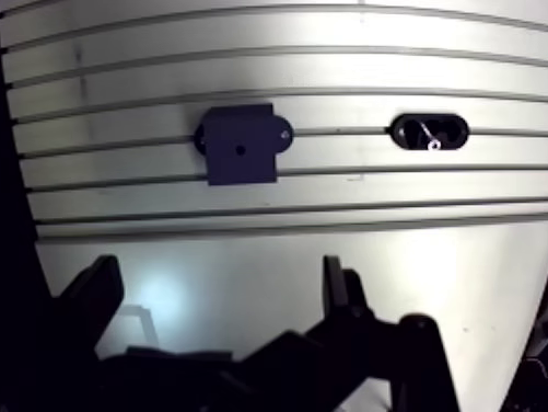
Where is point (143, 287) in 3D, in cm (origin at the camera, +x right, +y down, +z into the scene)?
(-18.7, 11.5, 57.2)

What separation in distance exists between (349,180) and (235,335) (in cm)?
28.5

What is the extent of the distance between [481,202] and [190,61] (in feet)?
1.40

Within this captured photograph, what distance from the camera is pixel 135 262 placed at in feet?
1.82

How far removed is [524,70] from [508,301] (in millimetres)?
361

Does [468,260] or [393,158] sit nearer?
[393,158]

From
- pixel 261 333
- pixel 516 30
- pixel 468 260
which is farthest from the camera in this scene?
pixel 261 333

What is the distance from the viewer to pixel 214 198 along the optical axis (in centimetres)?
53.3

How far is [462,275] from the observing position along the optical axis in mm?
567

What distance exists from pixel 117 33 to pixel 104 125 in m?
0.12

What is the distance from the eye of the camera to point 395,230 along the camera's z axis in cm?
53.9

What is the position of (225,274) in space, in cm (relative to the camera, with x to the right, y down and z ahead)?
(-6.6, 9.3, 56.4)

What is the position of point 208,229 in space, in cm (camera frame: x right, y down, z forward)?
(-8.6, 3.1, 54.9)

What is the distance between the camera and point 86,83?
471 mm

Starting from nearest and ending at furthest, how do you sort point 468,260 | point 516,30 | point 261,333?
1. point 516,30
2. point 468,260
3. point 261,333

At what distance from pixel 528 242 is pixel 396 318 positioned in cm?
23.5

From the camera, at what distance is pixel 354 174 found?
0.52m

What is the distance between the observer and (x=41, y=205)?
53.4 centimetres

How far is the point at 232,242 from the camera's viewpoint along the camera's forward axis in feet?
1.79

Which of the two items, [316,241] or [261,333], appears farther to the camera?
[261,333]

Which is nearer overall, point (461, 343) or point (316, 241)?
point (316, 241)

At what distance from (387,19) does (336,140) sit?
0.16m

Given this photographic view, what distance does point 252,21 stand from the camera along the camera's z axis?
44.6 centimetres
